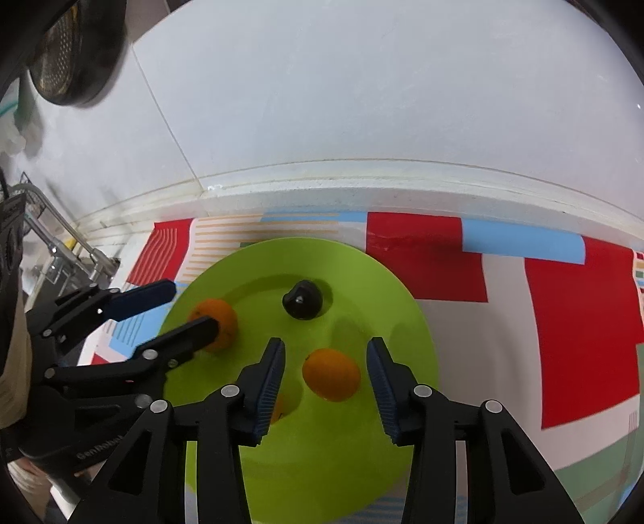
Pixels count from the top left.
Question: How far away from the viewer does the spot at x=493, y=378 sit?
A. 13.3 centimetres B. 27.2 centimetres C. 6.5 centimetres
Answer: A.

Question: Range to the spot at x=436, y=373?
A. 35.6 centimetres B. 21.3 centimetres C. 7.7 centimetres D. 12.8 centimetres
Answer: D.

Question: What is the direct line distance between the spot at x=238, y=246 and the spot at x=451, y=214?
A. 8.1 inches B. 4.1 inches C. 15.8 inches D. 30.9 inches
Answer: A.

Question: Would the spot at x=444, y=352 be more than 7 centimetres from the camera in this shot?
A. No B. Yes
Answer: B.

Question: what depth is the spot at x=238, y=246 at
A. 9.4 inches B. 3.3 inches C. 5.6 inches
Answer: A.

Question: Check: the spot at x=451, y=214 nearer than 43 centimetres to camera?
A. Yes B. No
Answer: A.

